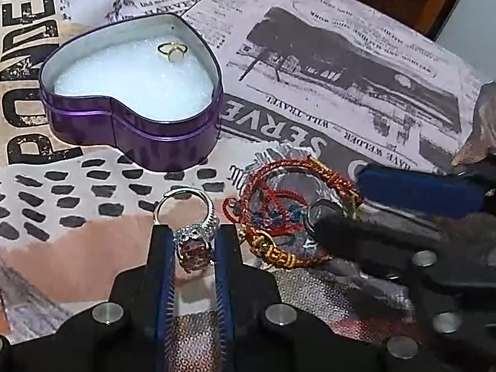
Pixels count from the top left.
depth from camera for the purple heart-shaped box at pixel (79, 120)
In meters, please. Round it.
=> 0.20 m
To grasp the purple heart-shaped box at pixel (79, 120), what opening width is needed? In meters, please. Round it.
=> 0.10 m
